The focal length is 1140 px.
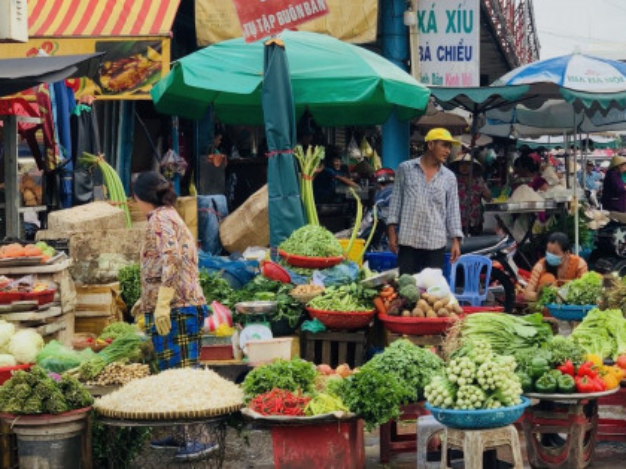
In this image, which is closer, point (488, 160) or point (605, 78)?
point (605, 78)

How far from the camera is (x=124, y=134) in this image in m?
15.9

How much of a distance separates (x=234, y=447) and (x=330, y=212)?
7877 mm

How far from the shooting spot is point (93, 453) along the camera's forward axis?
23.9ft

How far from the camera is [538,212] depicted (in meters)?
15.3

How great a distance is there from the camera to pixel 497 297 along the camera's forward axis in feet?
42.0

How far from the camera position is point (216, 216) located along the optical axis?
43.6 feet

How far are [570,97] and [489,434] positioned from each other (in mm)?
8562

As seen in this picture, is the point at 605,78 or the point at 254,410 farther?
the point at 605,78

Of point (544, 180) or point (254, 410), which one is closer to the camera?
point (254, 410)

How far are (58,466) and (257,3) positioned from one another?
6.79m

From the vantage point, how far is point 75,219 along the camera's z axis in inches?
434

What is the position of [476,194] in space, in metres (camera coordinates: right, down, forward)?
(2.36, -0.58, 16.43)

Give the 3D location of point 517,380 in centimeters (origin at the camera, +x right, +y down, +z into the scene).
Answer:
(122, 87, 677)

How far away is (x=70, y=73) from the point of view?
34.2 feet

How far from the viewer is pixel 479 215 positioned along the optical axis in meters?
16.1

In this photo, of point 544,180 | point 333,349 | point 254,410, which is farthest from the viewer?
point 544,180

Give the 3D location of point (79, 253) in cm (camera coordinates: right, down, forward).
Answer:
(-220, 18, 1077)

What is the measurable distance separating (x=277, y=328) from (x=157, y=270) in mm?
2043

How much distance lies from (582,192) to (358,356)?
28.6 ft

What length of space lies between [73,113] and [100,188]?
94cm

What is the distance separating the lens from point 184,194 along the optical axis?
54.8ft

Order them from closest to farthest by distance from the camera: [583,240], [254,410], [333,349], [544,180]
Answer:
[254,410] < [333,349] < [583,240] < [544,180]
